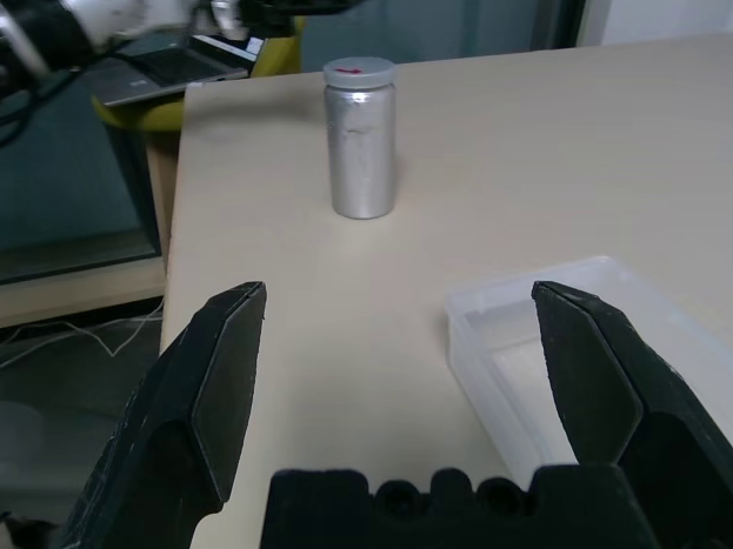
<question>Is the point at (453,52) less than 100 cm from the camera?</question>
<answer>Nope.</answer>
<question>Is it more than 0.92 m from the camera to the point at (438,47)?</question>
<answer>Yep.</answer>
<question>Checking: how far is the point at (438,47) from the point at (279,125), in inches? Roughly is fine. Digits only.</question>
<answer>40</answer>
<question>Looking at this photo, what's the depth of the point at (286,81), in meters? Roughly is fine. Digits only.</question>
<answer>0.73</answer>
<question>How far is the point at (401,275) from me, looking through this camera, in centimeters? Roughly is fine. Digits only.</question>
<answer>31</answer>
